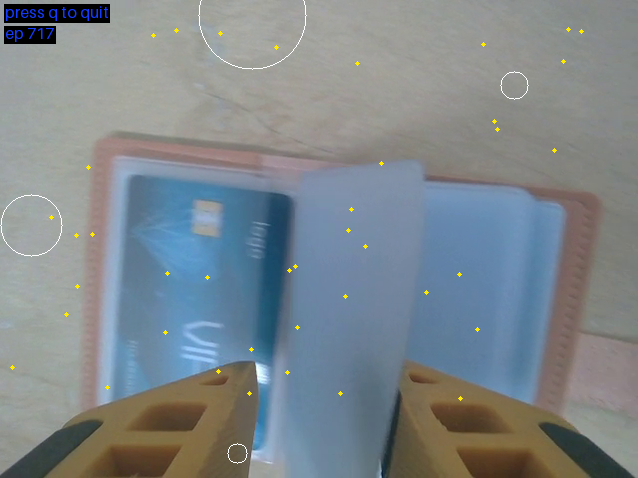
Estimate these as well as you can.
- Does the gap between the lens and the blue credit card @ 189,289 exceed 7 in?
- No
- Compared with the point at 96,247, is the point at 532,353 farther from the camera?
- No
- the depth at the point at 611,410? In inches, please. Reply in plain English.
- Its depth is about 4.7 in.
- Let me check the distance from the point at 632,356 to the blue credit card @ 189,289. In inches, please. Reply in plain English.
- Roughly 5.4 in.
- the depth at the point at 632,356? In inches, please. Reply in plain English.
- It's about 4.6 in away.
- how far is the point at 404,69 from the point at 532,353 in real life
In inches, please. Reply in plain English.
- 3.7 in
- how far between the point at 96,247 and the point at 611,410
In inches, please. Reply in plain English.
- roughly 7.0 in
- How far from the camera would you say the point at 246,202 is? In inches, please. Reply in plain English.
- 4.8 in, roughly.
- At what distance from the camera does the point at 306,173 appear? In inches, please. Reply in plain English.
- It's 4.8 in away.
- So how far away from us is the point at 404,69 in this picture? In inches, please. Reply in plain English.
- Maybe 4.7 in.
